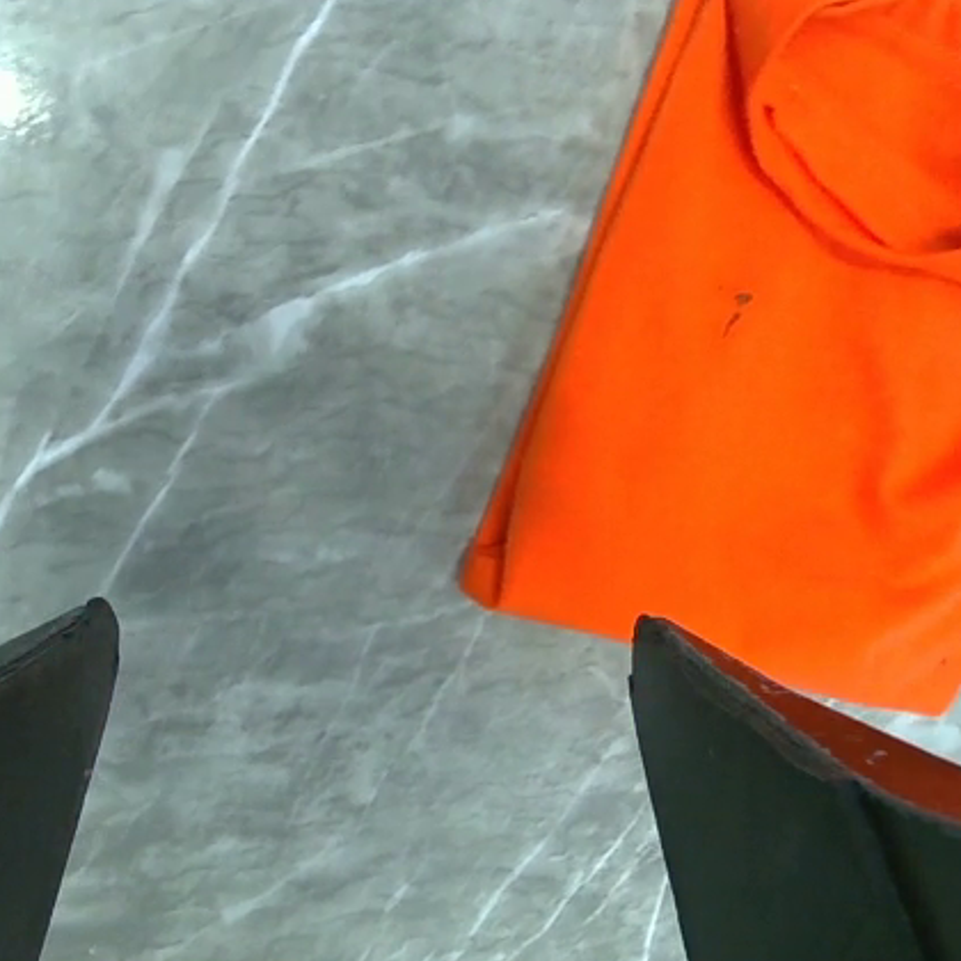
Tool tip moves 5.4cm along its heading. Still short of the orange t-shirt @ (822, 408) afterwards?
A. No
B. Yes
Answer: B. Yes
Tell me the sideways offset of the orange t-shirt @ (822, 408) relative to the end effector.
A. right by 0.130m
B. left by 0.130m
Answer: A. right by 0.130m
